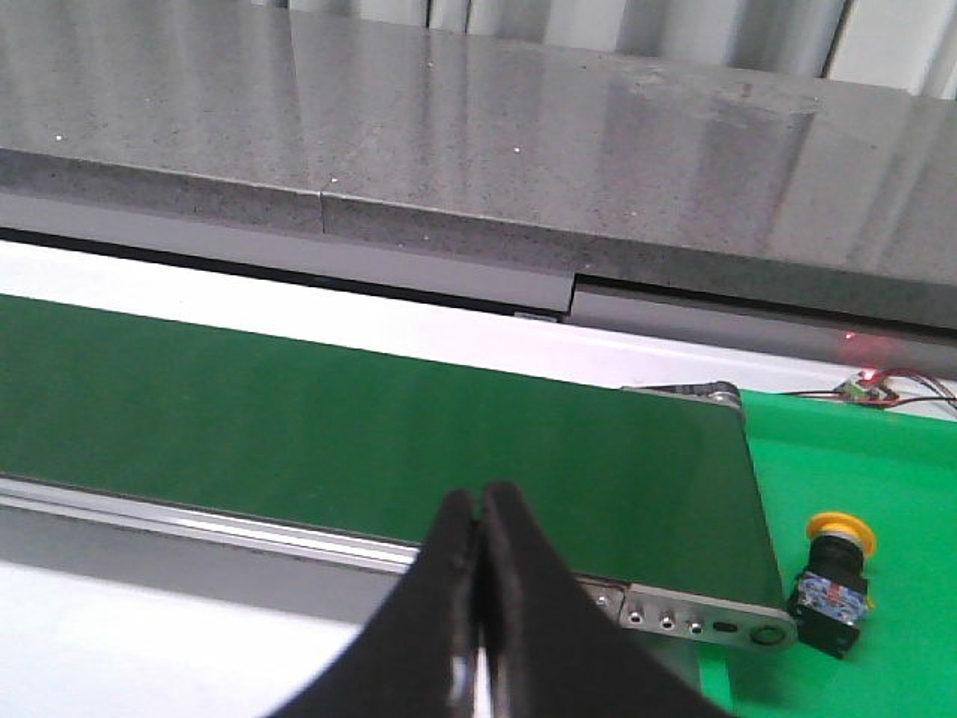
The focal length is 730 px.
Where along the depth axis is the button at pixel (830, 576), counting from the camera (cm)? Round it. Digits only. 41
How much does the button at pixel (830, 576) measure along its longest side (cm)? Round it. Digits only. 8
